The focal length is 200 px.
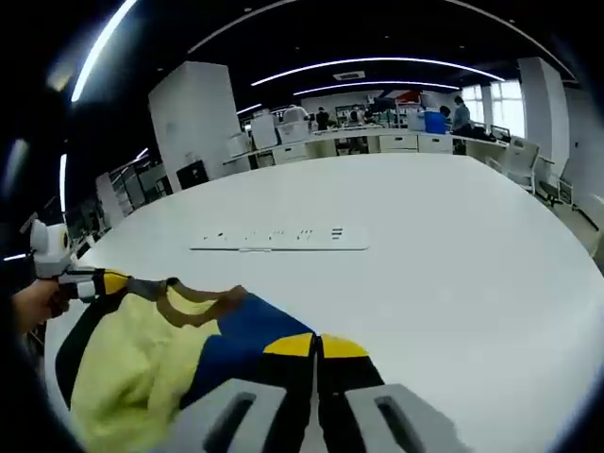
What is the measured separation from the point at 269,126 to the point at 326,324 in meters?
2.219

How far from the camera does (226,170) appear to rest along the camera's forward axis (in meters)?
2.477

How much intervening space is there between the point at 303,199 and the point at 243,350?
313mm

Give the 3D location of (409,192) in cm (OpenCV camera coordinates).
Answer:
(18.2, -9.4, 33.3)

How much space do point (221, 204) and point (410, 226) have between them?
460mm

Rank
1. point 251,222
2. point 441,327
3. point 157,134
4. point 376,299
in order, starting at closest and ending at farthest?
point 441,327 → point 376,299 → point 251,222 → point 157,134

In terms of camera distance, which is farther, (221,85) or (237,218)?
(221,85)

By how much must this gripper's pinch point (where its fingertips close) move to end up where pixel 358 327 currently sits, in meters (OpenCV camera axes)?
(0.024, 0.010, 0.011)

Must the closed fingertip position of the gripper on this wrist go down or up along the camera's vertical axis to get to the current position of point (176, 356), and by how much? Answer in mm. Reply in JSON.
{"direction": "down", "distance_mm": 38}

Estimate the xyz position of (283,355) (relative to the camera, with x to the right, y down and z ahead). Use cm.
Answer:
(-1.3, 5.3, 8.2)

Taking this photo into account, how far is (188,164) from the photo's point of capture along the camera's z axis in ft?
7.004

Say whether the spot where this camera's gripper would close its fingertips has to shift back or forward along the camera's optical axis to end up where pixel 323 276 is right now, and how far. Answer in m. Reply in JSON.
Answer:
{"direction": "forward", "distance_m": 0.068}

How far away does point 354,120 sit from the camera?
4.588 meters

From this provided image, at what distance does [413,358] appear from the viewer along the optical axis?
105 mm

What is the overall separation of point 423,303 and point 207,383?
17.8cm

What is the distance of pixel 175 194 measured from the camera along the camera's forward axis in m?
0.986

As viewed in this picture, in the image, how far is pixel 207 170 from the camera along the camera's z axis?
222.2 cm

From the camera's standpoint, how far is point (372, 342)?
0.125 metres

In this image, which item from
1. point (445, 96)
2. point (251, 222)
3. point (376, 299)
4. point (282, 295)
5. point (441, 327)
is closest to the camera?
point (441, 327)

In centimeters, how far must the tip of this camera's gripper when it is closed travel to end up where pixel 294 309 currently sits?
4.6

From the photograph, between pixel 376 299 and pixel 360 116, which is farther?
pixel 360 116

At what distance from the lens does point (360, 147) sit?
4066 mm

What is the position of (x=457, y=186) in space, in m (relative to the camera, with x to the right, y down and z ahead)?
(0.308, -0.119, 0.328)

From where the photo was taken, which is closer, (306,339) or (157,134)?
(306,339)

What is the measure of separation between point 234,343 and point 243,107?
6321 millimetres

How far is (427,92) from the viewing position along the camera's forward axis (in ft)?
11.947

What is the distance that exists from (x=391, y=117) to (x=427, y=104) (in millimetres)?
1103
